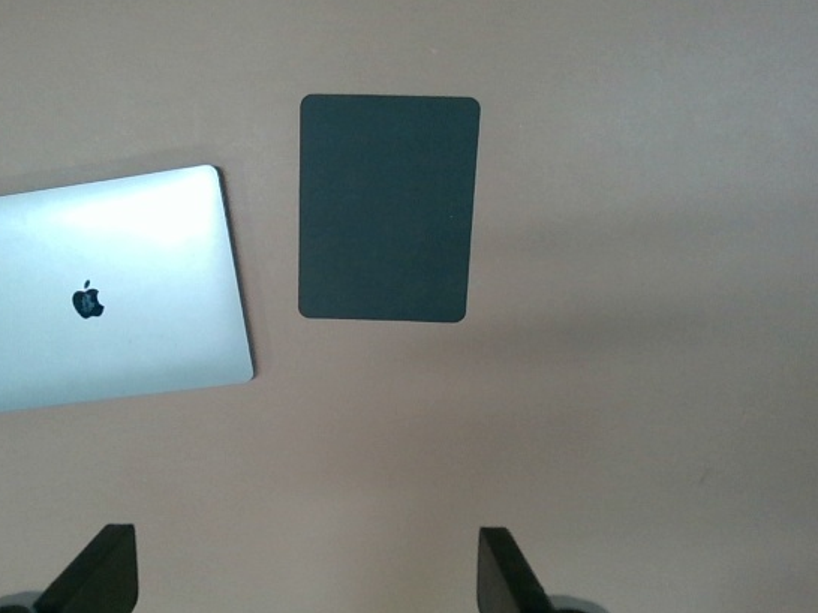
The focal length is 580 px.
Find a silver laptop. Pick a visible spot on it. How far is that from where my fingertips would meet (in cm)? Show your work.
Where the fingertips would meet: at (306, 557), depth ≈ 16.4 cm
Silver laptop: at (87, 293), depth ≈ 57.4 cm
Ahead = object depth − fingertip depth = 57.4 − 16.4 = 41.0 cm
Right of the fingertips ≈ -24.3 cm
Down from the fingertips ≈ -10.7 cm
Distance = √(ahead² + right² + down²) = √(41.0² + (-24.3)² + (-10.7)²) = 48.8 cm
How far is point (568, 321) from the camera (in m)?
0.57
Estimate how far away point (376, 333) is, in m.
0.58
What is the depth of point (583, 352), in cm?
57.9
